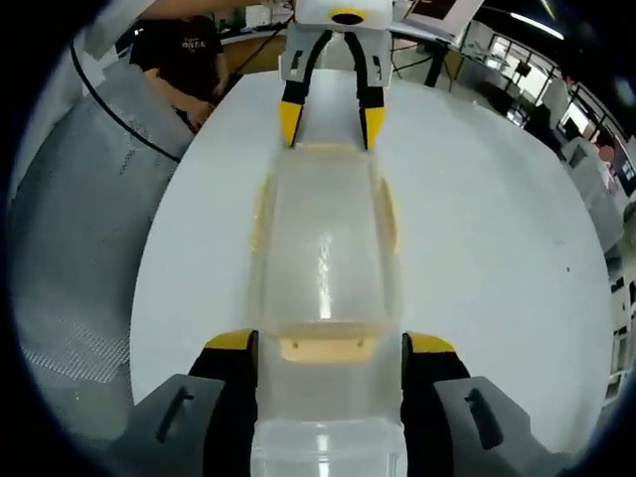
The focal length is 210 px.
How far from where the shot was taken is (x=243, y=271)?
151 millimetres

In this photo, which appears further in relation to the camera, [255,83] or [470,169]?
[255,83]

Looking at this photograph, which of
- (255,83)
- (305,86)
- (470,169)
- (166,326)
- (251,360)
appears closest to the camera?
(251,360)

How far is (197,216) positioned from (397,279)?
0.186 metres

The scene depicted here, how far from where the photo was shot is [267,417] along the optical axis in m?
0.103

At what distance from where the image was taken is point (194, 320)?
5.12 inches

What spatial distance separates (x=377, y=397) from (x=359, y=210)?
153 millimetres

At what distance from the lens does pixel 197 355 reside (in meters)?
0.118

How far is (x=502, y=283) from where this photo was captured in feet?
0.516

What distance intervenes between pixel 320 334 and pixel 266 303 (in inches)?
1.71

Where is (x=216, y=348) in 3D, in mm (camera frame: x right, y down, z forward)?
(-54, 52, 83)

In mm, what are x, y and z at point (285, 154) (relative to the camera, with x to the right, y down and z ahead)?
(-43, -94, 211)

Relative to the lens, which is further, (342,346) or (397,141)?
(397,141)

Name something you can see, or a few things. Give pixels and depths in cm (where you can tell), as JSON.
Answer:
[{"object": "container", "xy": [323, 248], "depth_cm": 16.3}, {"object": "clear box", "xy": [328, 437]}, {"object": "grey mesh chair", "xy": [79, 229]}, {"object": "seated person", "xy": [194, 60]}, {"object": "table", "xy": [497, 229], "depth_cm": 18.8}]

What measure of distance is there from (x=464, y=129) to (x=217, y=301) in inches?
17.89

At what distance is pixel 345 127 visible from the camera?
0.243 m

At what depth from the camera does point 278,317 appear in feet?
0.451

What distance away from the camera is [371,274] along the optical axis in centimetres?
15.6
